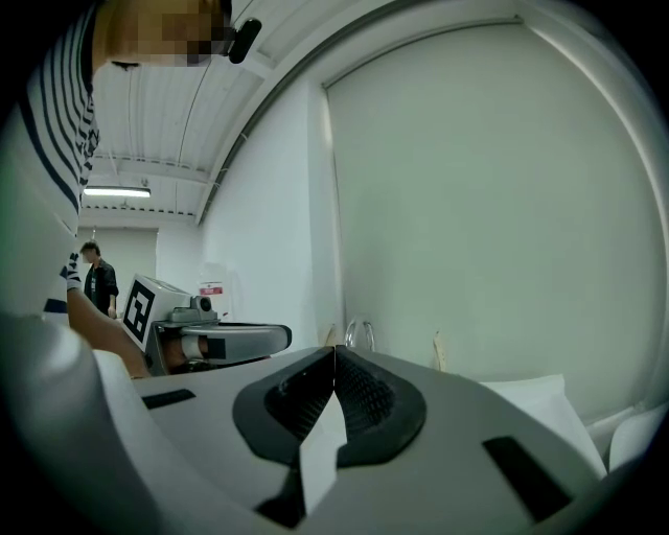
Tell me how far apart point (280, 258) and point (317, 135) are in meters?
0.683

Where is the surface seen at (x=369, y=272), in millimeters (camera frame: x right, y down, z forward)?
(133, 22, 615)

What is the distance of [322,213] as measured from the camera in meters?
0.673

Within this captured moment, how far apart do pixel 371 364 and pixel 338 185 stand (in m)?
0.794

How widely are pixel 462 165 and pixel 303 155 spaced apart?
657 mm

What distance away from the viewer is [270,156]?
888 millimetres

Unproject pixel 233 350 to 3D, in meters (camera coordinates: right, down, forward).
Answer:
(-0.092, 0.076, 0.118)

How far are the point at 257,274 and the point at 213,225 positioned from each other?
6.308 ft

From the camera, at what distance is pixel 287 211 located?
0.702 m

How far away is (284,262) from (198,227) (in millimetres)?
4109

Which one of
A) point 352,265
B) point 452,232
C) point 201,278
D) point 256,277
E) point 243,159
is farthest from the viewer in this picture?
point 243,159

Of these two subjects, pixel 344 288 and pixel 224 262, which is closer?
pixel 344 288

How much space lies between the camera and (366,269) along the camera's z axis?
625mm

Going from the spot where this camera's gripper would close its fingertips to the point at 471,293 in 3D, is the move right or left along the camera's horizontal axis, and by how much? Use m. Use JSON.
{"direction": "right", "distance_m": 0.419}

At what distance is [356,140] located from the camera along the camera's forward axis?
2.173 feet

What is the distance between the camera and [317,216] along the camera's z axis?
64.1 centimetres

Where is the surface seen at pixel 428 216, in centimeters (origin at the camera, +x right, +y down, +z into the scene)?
(31.2, -16.9, 47.9)

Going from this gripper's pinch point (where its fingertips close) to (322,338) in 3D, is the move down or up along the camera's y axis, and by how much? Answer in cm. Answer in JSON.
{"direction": "down", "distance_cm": 22.8}

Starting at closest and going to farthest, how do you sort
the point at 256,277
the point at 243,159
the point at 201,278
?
the point at 256,277 → the point at 201,278 → the point at 243,159

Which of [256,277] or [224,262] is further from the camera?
[224,262]

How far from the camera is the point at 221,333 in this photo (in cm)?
11.6

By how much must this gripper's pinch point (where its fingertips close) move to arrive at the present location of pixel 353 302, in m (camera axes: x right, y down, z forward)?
(0.083, 0.099, 0.549)

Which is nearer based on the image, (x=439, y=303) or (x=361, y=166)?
(x=439, y=303)

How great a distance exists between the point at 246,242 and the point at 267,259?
372 millimetres

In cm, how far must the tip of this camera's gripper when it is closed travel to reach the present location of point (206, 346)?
11.1

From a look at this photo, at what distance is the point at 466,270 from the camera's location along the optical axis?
40.2 cm

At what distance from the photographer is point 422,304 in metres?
0.484
